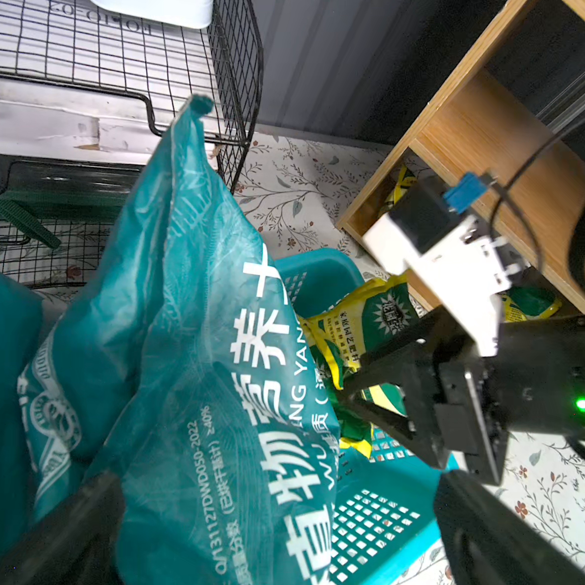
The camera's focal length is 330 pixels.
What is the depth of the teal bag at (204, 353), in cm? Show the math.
Physical size ≈ 12.5 cm
Opposite edges: (20, 381), (305, 339)
Size in the image = √((305 − 20)² + (381 − 339)²) = 288 px
Distance = focal length × physical size ÷ size in the image = 330 × 12.5 ÷ 288 = 14.3 cm
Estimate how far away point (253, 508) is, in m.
0.127
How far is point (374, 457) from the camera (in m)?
0.366
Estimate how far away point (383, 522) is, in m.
0.299
